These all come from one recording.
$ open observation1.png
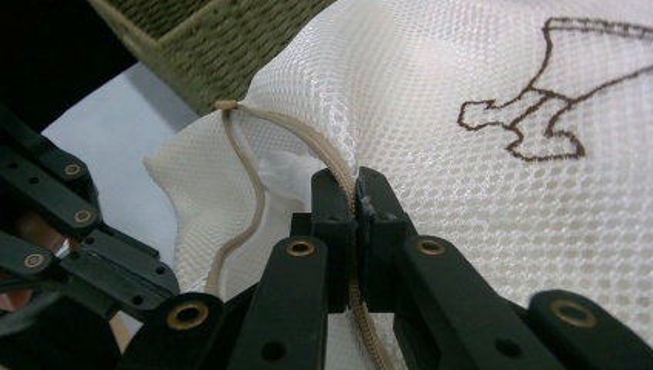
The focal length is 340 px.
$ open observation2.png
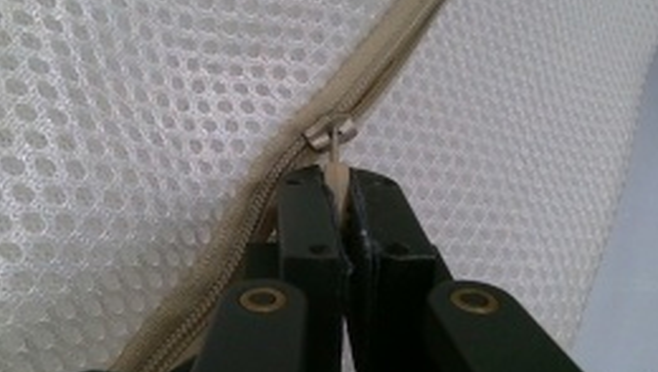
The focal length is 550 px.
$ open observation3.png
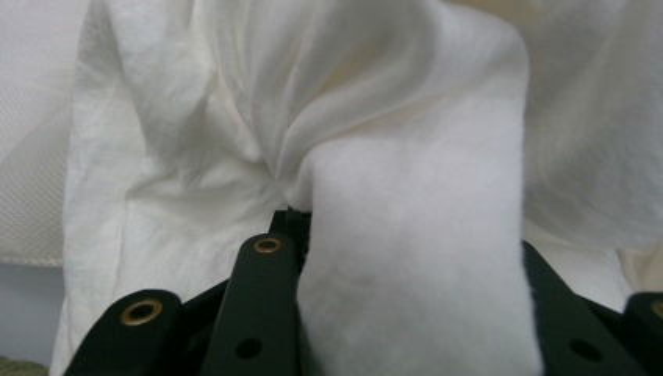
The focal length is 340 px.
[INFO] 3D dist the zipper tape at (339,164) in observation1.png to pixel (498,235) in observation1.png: 2.0 inches
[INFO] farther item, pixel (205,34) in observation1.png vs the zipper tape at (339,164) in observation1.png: pixel (205,34) in observation1.png
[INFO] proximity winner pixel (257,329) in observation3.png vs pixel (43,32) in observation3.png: pixel (257,329) in observation3.png
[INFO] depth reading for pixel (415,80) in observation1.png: 6.1 inches
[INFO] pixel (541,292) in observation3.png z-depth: 2.5 inches
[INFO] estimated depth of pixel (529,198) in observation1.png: 3.9 inches
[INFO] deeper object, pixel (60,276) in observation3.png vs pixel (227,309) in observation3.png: pixel (60,276) in observation3.png
